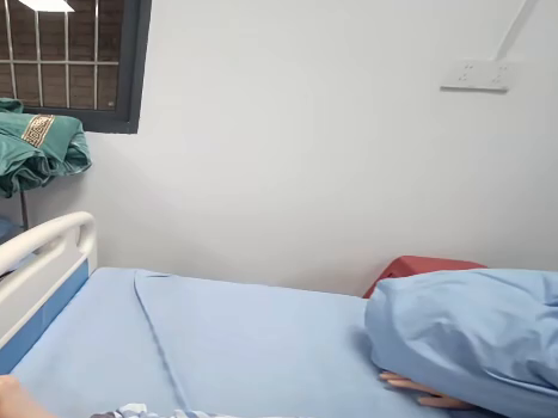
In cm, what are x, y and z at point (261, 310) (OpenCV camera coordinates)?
(-3.1, 32.4, 92.2)

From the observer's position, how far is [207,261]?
1.469 meters

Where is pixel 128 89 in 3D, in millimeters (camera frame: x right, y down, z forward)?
(-485, -537, 1255)

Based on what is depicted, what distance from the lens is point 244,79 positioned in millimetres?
1315

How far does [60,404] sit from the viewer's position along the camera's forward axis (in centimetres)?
44.2

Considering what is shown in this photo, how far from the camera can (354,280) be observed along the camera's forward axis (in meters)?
1.576

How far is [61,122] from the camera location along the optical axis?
3.511 ft

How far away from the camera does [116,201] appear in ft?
4.516

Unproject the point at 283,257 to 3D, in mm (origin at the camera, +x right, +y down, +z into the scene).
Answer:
(21, 240, 1489)

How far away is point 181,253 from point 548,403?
1093 millimetres

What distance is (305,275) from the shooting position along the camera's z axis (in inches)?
60.01

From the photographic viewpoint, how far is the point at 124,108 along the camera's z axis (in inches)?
50.43

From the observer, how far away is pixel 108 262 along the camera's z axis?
147.0cm
